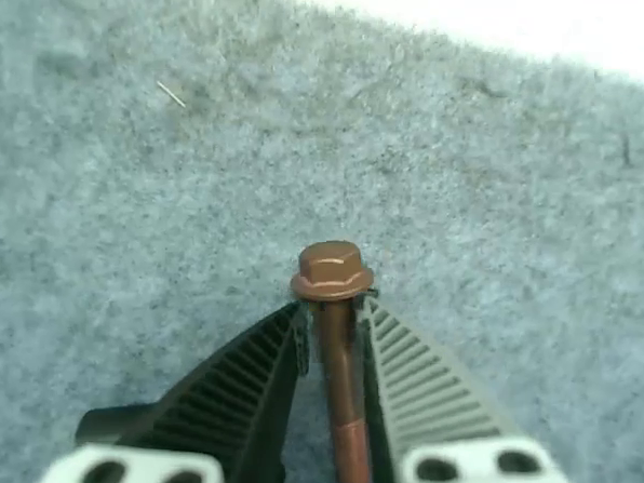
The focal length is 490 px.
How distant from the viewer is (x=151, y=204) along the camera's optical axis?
124 millimetres

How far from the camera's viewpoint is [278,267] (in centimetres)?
13.0

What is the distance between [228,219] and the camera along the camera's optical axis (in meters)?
0.127

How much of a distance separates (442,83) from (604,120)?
45 mm

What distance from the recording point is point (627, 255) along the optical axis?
0.137 metres

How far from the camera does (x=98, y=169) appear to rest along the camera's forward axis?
122mm

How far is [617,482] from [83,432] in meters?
0.156

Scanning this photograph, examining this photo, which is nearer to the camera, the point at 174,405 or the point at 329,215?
the point at 174,405

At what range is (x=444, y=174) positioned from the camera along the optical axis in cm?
12.9

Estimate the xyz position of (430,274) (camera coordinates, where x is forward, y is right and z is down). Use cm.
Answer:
(13.4, 3.0, 0.9)

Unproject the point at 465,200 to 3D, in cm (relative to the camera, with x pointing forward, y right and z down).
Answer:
(13.1, 3.9, -1.1)

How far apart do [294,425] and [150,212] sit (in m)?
0.071

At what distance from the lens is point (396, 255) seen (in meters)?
0.132

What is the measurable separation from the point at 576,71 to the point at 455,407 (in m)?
0.094

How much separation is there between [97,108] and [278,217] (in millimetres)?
51

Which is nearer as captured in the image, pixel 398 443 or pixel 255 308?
pixel 398 443

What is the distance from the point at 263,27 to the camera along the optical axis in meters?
0.119

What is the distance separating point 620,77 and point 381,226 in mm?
74

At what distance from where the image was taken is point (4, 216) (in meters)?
0.122

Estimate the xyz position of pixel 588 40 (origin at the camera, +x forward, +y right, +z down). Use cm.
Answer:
(12.5, 6.9, -5.2)

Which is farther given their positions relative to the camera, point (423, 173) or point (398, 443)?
point (423, 173)
